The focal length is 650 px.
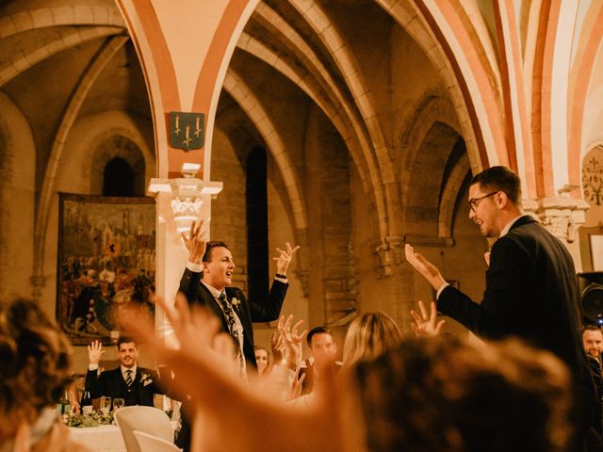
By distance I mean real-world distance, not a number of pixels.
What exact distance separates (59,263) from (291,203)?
5.16 metres

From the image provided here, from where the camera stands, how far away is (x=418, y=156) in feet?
39.7

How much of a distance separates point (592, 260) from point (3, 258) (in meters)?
11.6

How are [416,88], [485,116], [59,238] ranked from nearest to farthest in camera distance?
[485,116]
[416,88]
[59,238]

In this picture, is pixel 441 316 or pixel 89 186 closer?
pixel 441 316

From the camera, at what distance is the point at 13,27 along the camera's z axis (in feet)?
36.5

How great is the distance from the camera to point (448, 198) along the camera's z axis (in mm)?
12789

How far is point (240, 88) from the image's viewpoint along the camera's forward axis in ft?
45.8

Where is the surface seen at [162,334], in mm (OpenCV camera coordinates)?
(-1172, 918, 5516)

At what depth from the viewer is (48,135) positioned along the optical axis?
1441 centimetres

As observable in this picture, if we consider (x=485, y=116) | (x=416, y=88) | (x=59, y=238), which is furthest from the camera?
(x=59, y=238)

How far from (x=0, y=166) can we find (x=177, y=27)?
809 centimetres

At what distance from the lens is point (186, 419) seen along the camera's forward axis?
10.2 feet

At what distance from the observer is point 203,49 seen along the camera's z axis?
286 inches

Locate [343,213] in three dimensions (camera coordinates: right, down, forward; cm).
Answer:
(90, -27, 1406)

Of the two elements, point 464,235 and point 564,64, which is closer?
point 564,64

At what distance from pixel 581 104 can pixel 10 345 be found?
9.42m

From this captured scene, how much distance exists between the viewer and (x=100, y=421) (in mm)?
5055

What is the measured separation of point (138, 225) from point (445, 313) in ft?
41.9

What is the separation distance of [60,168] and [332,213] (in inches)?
244

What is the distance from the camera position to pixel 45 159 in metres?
14.3

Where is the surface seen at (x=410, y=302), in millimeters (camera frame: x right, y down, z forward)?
(2000, 1411, 12016)

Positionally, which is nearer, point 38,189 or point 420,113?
point 420,113
